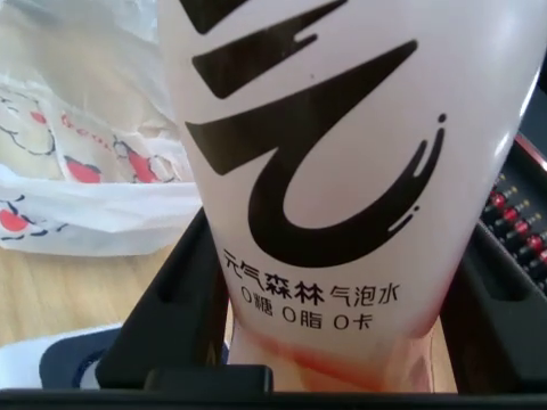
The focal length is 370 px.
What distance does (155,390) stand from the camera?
0.194 feet

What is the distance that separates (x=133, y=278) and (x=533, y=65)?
0.926 feet

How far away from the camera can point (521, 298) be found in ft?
0.246

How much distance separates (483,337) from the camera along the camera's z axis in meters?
0.072

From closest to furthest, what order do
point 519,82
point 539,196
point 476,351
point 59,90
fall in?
point 519,82 < point 476,351 < point 59,90 < point 539,196

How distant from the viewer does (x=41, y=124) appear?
0.321 metres

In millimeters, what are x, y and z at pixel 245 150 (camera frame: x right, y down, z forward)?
(-5, -9, 62)

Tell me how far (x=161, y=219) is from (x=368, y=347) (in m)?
0.183

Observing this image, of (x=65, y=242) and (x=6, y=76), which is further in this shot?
(x=6, y=76)

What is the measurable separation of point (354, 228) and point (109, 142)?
37.7cm

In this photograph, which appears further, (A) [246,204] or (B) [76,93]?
(B) [76,93]

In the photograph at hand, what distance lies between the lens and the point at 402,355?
3.35 inches

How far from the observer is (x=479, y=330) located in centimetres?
7.3

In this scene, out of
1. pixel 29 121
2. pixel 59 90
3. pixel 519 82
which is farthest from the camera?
pixel 59 90

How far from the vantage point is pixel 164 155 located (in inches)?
17.65

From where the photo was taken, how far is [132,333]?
71 mm

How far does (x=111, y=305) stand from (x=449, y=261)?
0.235 metres

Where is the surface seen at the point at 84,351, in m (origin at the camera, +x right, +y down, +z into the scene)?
(-0.074, 0.058, 0.152)

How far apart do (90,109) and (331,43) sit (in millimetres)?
408

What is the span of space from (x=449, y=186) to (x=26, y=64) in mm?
411

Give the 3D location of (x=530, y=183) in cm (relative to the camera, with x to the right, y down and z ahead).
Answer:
(156.4, -12.9, 214.3)

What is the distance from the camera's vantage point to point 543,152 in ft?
7.286

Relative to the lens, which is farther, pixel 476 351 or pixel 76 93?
pixel 76 93
